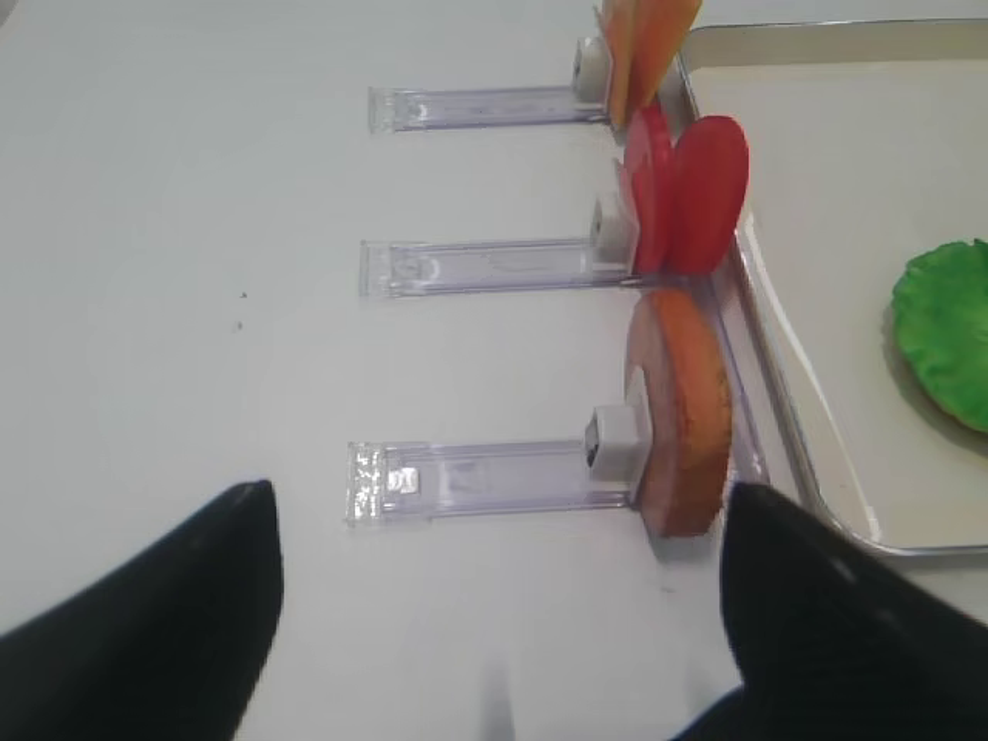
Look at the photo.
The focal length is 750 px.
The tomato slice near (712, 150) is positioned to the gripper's right.
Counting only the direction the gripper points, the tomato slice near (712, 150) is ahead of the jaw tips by 26cm.
